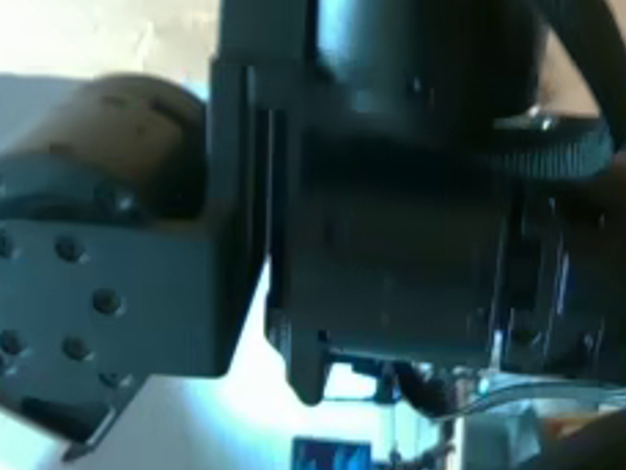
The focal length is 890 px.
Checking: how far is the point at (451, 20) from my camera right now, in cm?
~17.0 centimeters

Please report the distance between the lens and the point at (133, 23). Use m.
~0.787 meters

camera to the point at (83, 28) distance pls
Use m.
~0.794 meters

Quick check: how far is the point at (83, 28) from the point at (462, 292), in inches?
~26.4 inches

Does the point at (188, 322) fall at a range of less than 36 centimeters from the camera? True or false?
true

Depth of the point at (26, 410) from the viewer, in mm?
~213 millimeters

